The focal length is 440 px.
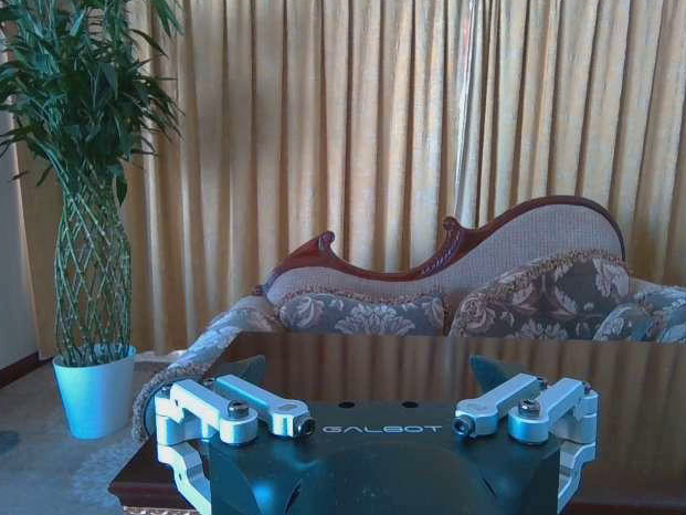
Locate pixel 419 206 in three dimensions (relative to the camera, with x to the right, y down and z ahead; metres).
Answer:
(0.435, -0.293, 2.484)

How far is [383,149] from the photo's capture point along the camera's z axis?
8.039ft

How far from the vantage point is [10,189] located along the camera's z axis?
2.439 meters

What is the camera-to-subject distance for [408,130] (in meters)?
2.431

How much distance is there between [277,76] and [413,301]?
148.0 cm

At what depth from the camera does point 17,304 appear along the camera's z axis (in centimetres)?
250.2

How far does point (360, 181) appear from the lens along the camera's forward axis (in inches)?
97.37

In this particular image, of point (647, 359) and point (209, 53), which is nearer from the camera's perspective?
point (647, 359)

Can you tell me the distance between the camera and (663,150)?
2.443 m

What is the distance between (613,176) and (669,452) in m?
2.429

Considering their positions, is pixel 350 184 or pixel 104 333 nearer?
pixel 104 333

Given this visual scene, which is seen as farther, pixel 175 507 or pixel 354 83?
pixel 354 83

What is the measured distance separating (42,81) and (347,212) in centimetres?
150.6

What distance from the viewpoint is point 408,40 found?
236.9 centimetres

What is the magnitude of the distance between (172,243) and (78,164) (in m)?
0.824

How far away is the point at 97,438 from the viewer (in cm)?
189.2

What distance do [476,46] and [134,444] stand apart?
256.3 cm

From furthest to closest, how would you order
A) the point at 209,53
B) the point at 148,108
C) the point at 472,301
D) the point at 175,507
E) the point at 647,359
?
the point at 209,53 → the point at 148,108 → the point at 472,301 → the point at 647,359 → the point at 175,507

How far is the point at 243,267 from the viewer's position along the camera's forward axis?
2601 millimetres

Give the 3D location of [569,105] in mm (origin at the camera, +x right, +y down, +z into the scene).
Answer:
(1274, -855, 2431)

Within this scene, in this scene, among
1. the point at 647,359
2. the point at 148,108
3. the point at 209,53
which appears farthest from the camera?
the point at 209,53

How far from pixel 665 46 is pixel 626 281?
1558 millimetres

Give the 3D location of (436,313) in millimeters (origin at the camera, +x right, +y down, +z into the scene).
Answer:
(386, 230, 1784)
